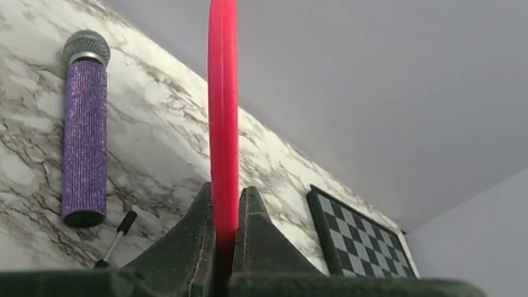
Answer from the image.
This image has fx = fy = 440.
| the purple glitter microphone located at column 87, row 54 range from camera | 47.7 cm |
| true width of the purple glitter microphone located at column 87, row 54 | 3.8 cm |
